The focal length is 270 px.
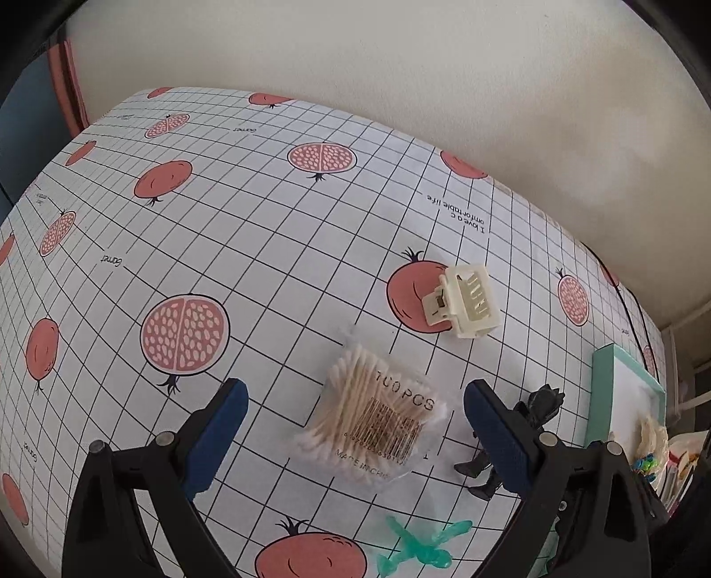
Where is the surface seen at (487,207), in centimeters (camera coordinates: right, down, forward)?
(14.9, -11.1, 26.7)

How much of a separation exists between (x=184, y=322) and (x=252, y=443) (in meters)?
0.093

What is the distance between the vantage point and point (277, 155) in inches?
9.62

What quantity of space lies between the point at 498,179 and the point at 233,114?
15.92 inches

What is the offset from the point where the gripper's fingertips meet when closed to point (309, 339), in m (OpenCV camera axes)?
(-0.029, -0.013, 0.044)

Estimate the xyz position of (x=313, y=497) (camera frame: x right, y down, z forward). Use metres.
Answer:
(-0.025, 0.114, 0.133)

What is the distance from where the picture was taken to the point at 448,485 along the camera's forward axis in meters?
0.147

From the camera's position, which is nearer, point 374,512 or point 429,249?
point 374,512

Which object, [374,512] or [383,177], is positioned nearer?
[374,512]

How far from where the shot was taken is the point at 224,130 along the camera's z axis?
256 millimetres

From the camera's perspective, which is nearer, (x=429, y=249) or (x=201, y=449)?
(x=201, y=449)

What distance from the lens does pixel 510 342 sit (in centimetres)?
20.0

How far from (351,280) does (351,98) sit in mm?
343

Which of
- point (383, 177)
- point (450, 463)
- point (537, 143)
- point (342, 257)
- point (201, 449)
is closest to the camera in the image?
point (201, 449)

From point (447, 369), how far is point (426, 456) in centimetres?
6.2

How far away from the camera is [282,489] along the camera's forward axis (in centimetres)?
13.2

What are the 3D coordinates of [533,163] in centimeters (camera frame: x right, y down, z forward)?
(26.9, -21.5, 30.5)

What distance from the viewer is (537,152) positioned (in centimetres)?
28.8

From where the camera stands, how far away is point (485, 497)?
0.140 meters

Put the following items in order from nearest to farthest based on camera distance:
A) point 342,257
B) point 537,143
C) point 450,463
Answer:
1. point 450,463
2. point 342,257
3. point 537,143

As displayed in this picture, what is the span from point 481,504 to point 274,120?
44.3 centimetres

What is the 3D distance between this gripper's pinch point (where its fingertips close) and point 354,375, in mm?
14

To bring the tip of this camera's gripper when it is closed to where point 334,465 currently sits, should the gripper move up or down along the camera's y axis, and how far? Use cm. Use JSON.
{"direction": "down", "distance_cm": 4.2}

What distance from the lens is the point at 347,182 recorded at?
0.241 meters

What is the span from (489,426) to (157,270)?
0.767 ft

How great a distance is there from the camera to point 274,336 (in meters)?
0.171

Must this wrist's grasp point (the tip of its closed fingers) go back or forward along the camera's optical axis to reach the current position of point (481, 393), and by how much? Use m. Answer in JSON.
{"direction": "back", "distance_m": 0.037}
